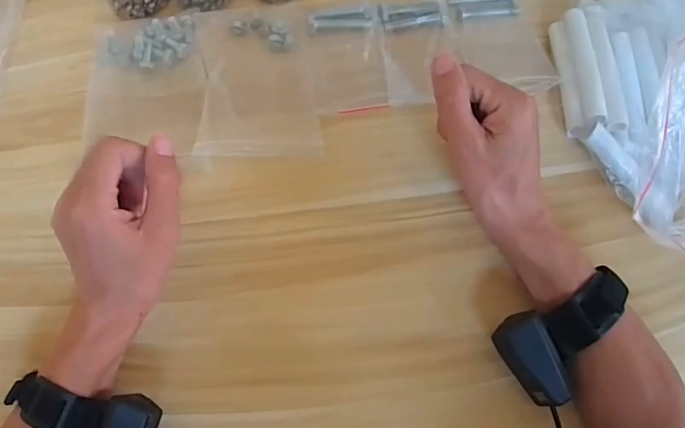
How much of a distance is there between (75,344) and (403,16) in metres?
0.36

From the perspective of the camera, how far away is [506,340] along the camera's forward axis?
332mm

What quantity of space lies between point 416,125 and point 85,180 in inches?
9.75

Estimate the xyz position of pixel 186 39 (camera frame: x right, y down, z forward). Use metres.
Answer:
(-0.130, -0.149, 0.414)

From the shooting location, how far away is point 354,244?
14.81 inches

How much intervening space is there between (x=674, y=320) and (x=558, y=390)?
0.397 ft

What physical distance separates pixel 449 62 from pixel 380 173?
0.330ft

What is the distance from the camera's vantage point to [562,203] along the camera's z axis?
397mm

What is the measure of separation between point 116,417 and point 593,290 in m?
0.31

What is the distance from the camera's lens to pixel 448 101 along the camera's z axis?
0.32 m

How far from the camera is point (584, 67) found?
39.6 cm

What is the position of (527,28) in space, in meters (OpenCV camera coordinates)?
(0.174, -0.156, 0.429)

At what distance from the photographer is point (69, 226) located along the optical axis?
281 mm

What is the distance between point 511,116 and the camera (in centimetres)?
31.8

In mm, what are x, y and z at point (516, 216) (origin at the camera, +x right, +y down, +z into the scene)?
(114, 4, 328)

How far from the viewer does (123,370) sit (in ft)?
1.10

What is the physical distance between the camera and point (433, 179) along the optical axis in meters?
0.40
